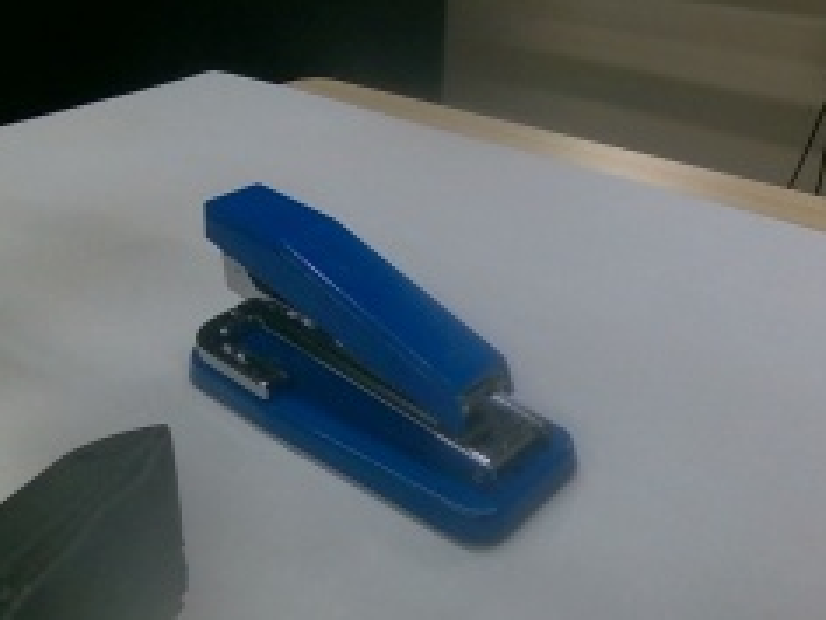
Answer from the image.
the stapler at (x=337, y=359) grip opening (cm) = 5.7
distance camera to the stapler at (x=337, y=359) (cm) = 23.1
